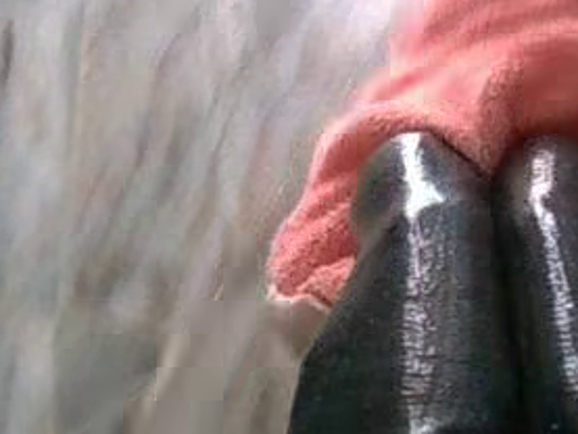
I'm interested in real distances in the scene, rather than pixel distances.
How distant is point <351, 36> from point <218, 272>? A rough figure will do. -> about 23 cm
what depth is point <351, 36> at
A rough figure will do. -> about 70 cm
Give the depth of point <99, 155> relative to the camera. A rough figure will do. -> about 74 cm
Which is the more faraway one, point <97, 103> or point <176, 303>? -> point <97, 103>
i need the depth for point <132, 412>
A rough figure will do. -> about 60 cm
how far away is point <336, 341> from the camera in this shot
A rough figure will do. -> about 7 cm
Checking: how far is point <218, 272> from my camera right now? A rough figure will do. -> about 63 cm
